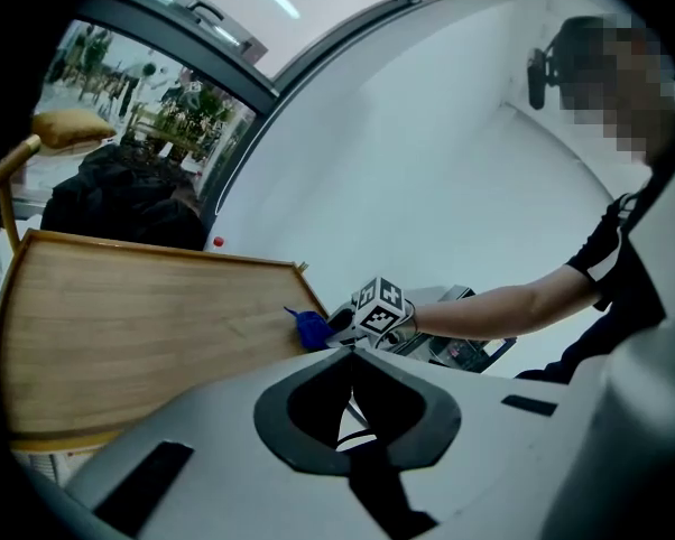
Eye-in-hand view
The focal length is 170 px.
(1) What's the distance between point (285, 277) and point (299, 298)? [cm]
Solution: Looks like 7.8 centimeters.
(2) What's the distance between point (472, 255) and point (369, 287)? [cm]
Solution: Looks like 111.6 centimeters.
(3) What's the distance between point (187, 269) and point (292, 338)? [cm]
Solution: Looks like 25.4 centimeters.
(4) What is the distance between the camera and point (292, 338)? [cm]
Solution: The depth is 34.5 centimeters.
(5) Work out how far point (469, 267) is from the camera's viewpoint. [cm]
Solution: That's 99.3 centimeters.
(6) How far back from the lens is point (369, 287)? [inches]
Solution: Depth: 12.0 inches.
